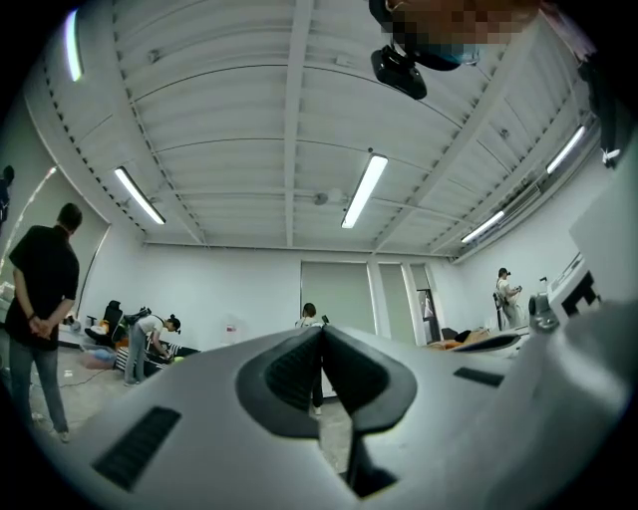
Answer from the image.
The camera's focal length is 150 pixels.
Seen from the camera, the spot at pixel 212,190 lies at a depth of 1.7 metres.
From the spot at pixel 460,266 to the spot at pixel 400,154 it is 4.6 metres.
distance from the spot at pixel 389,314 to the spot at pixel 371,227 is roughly 1.8 metres
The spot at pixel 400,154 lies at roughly 1.4 metres from the camera.
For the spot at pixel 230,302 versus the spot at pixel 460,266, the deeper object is the spot at pixel 460,266.
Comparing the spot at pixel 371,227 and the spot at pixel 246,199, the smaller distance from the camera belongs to the spot at pixel 246,199.
